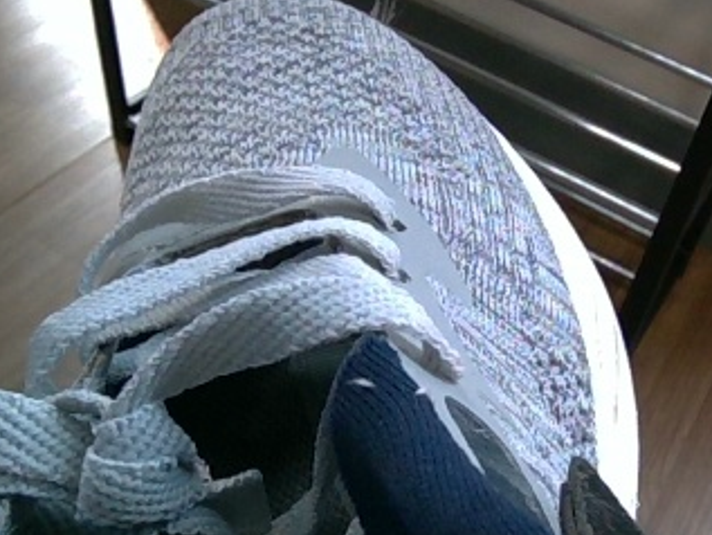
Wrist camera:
Camera-to-point at <524, 520> range?

~73 millimetres.

Distance of the point at <679, 513> from the lens?

~642 millimetres.

Tell me the distance from the viewpoint to the point at <347, 390>.

~83 millimetres.

Report the depth value at the point at <279, 43>.

~194 millimetres.

